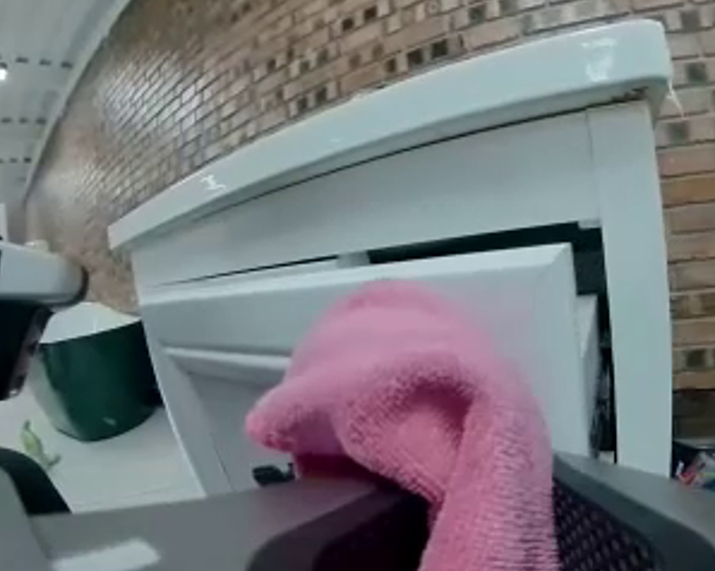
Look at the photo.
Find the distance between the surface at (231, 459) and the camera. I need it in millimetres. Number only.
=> 245
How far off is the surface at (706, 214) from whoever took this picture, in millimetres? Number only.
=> 463
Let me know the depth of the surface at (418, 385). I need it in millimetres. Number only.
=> 88
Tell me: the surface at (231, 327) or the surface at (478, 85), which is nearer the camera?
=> surface at (231, 327)
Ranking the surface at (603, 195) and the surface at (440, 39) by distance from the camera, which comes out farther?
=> surface at (440, 39)
